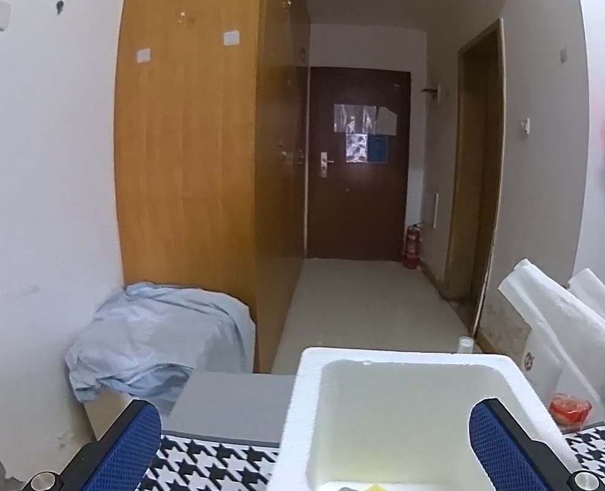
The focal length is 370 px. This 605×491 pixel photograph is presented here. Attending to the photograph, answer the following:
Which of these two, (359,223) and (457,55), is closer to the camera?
(457,55)

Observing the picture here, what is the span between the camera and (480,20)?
2.03m

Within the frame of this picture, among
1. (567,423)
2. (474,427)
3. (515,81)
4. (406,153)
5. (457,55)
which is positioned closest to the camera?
(474,427)

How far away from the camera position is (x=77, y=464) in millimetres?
67

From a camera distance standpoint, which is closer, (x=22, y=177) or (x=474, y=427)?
(x=474, y=427)

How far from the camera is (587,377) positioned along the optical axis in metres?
0.14

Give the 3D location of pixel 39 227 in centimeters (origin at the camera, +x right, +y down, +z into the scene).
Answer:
(-80.8, -8.1, 94.1)

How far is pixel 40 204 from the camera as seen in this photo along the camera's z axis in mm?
939

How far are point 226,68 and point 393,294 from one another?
7.414ft

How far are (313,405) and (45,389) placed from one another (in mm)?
1127

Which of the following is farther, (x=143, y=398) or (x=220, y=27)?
(x=220, y=27)

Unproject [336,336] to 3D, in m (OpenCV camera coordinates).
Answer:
(0.211, 0.563, 2.266)

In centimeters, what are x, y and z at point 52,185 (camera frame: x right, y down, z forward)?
(-80.0, -21.8, 99.3)

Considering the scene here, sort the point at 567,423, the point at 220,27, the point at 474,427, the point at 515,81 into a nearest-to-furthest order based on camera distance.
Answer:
the point at 474,427 → the point at 567,423 → the point at 220,27 → the point at 515,81

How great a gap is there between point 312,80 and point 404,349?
9.286 feet

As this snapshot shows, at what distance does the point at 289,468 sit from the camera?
0.546 ft

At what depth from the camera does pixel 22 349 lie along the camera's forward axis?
0.83 m

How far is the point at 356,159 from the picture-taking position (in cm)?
375.5

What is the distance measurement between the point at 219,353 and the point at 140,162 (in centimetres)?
80.4

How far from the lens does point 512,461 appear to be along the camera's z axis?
0.07 meters

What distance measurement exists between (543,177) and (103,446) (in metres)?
1.86

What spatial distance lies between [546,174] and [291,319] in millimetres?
1804

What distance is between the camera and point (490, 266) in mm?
2045
